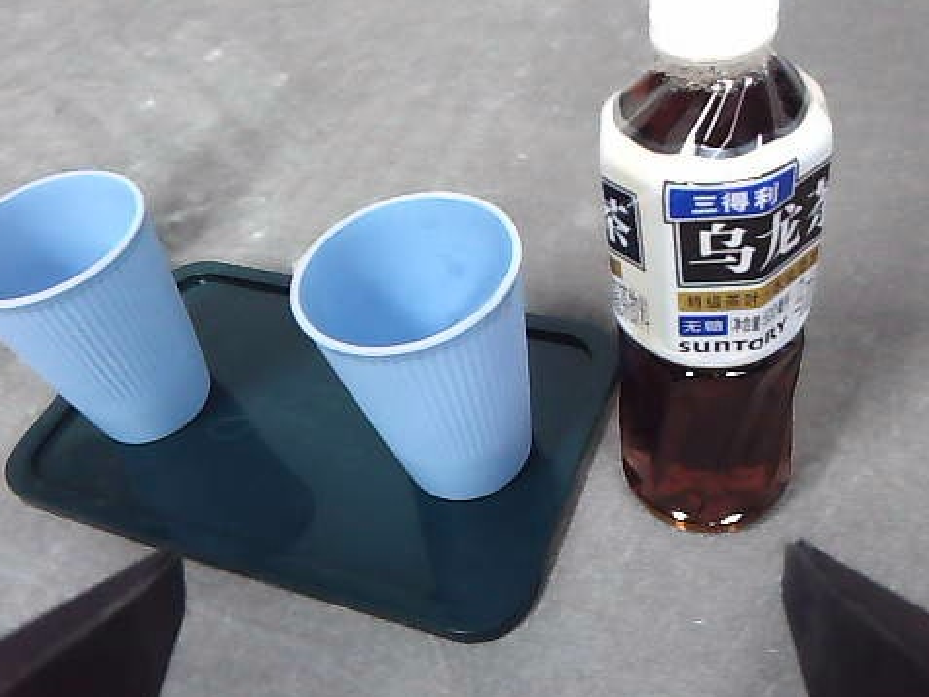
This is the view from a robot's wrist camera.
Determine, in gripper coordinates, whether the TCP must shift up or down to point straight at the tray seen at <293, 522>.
down
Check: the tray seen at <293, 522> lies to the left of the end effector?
yes
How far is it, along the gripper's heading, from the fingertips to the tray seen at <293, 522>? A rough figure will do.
22 centimeters
